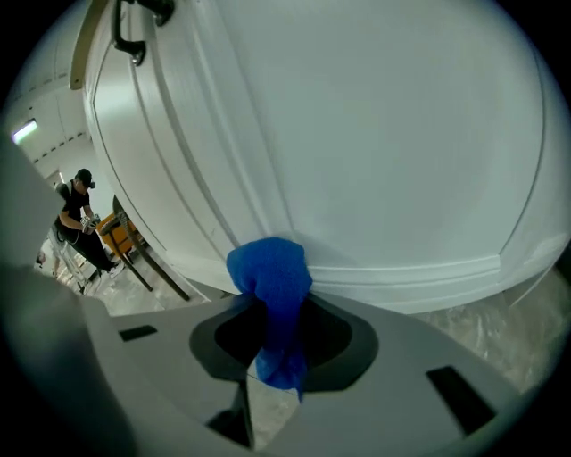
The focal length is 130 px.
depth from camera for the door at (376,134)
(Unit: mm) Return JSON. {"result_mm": 41}
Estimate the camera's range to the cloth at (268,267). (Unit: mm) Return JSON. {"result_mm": 88}
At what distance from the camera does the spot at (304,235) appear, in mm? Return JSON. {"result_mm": 83}
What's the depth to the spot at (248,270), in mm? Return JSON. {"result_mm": 96}
